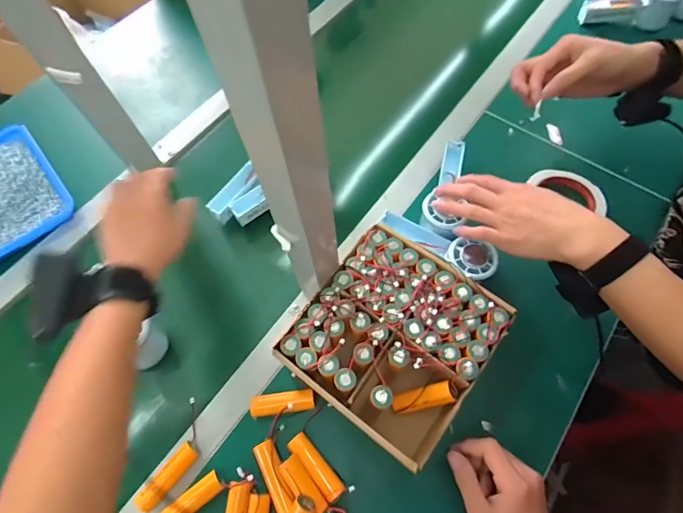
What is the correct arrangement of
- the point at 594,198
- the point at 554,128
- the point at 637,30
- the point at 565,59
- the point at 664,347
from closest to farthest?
1. the point at 664,347
2. the point at 565,59
3. the point at 594,198
4. the point at 554,128
5. the point at 637,30

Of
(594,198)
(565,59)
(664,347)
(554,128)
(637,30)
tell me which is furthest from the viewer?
(637,30)

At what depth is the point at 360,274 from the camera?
42.8 centimetres

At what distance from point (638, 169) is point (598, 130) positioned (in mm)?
79

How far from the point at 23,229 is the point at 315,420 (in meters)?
0.492

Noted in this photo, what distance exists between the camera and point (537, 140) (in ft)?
1.913

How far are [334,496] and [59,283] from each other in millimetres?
327

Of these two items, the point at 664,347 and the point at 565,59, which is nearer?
the point at 664,347

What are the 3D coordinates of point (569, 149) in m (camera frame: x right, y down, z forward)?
(0.358, -0.167, 0.599)

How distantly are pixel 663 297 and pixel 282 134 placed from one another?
348 mm

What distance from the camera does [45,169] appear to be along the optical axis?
581 mm

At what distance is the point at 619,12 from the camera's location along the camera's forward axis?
2.208 ft

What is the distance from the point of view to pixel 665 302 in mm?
328

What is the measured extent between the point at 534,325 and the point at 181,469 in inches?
16.68

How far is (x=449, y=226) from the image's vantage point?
0.464 metres

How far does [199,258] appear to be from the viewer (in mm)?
521

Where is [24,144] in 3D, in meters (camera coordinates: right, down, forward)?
(-0.497, -0.175, 0.598)

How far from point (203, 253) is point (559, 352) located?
1.523 feet

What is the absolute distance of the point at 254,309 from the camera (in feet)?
1.797

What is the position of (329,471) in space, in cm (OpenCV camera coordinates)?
(-1.3, 22.7, 40.4)

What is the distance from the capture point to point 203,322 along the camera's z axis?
512 mm

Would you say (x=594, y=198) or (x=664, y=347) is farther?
(x=594, y=198)

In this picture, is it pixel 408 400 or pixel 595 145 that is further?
pixel 595 145
